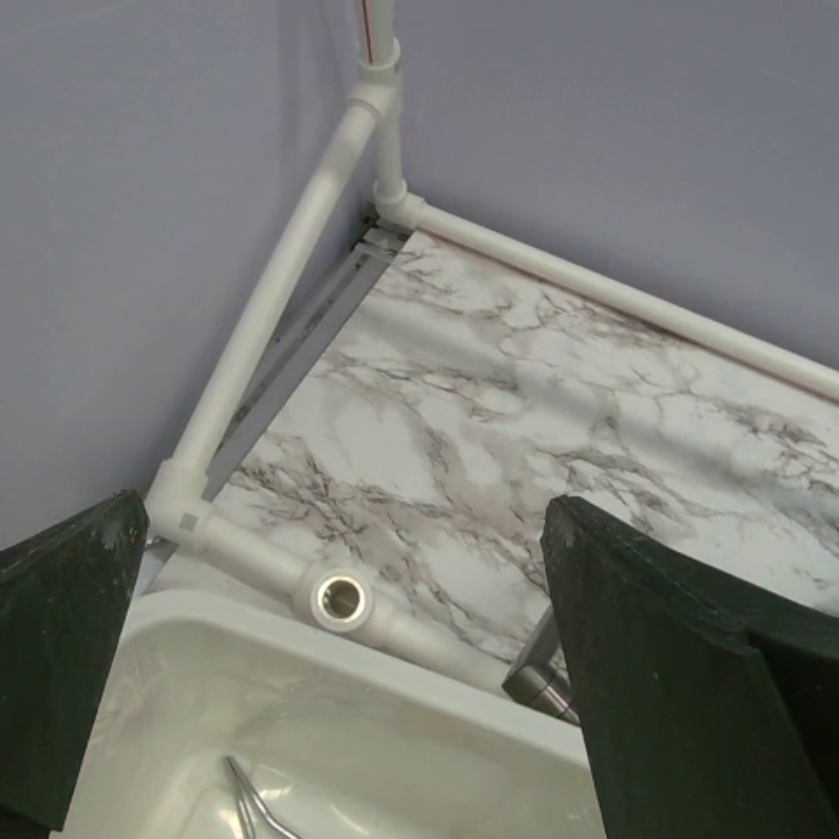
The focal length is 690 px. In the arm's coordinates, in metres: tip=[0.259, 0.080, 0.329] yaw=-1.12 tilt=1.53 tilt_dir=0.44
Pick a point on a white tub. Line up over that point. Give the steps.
White tub: at (360, 743)
Where the gripper would land: (286, 785)
Gap right in the picture ≈ 0.033 m
Gap up in the picture ≈ 0.004 m
Picture right, in the arm's axes = (cos(yaw), sin(yaw)) = (cos(-1.12), sin(-1.12)) = (0.436, -0.900)
Picture up, in the arm's axes = (-sin(yaw), cos(yaw)) = (0.900, 0.436)
Move = gap right × picture right + gap up × picture up = 0.033 × (0.436, -0.900) + 0.004 × (0.900, 0.436) = (0.018, -0.028) m
New position = tip + move = (0.259, 0.080) + (0.018, -0.028) = (0.277, 0.052) m
Length of the move = √(0.018² + (-0.028)²) = 0.033 m
Already lined up (within 0.02 m)? 0.033 ≥ 0.02, so no
